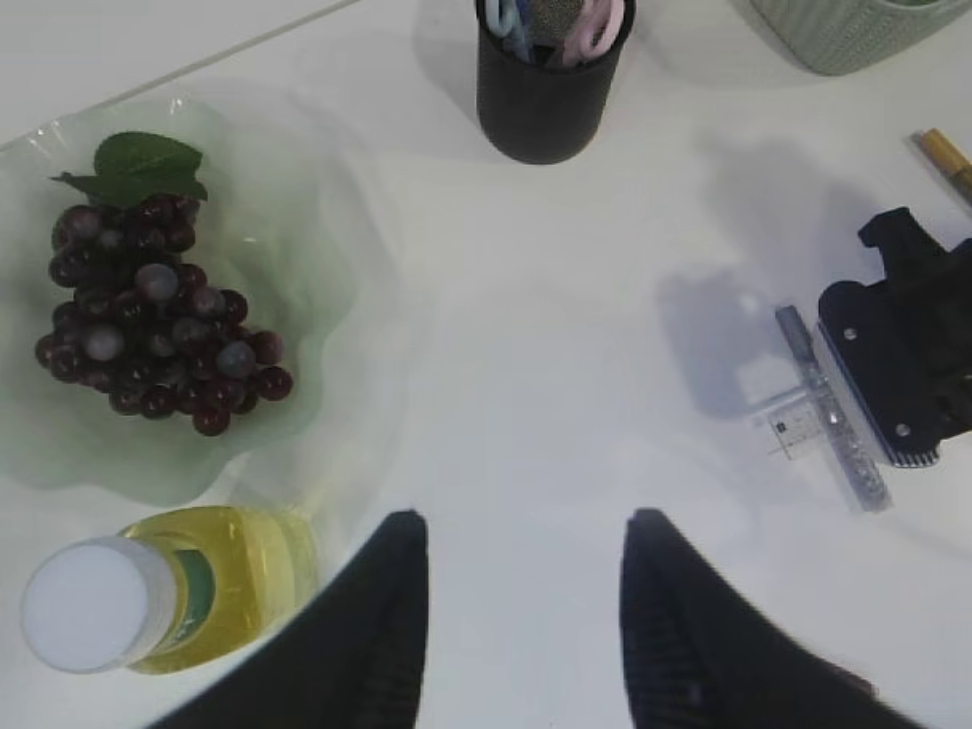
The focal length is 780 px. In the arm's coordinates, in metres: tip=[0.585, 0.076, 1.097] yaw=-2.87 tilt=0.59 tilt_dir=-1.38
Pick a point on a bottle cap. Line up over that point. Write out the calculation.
Bottle cap: at (85, 601)
Where the gripper would land: (487, 539)
Offset right in the picture ≈ -0.124 m
Offset up in the picture ≈ -0.016 m
Picture right, in the arm's axes = (cos(yaw), sin(yaw)) = (cos(-2.87), sin(-2.87)) = (-0.963, -0.268)
Picture up, in the arm's axes = (-sin(yaw), cos(yaw)) = (0.268, -0.963)
Move = offset right × picture right + offset up × picture up = -0.124 × (-0.963, -0.268) + (-0.016) × (0.268, -0.963) = (0.115, 0.049) m
Target = tip + move = (0.585, 0.076) + (0.115, 0.049) = (0.700, 0.125) m
Length of the move = √(0.115² + 0.049²) = 0.125 m
Lined up to begin with (within 0.02 m)? 0.125 ≥ 0.02, so no
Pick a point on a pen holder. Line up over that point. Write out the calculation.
Pen holder: at (553, 82)
Where the gripper would land: (487, 539)
Offset right in the picture ≈ 0.030 m
Offset up in the picture ≈ 0.234 m
Picture right, in the arm's axes = (cos(yaw), sin(yaw)) = (cos(-2.87), sin(-2.87)) = (-0.963, -0.268)
Picture up, in the arm's axes = (-sin(yaw), cos(yaw)) = (0.268, -0.963)
Move = offset right × picture right + offset up × picture up = 0.030 × (-0.963, -0.268) + 0.234 × (0.268, -0.963) = (0.034, -0.233) m
Target = tip + move = (0.585, 0.076) + (0.034, -0.233) = (0.619, -0.157) m
Length of the move = √(0.034² + (-0.233)²) = 0.235 m
Lined up to begin with (within 0.02 m)? 0.235 ≥ 0.02, so no
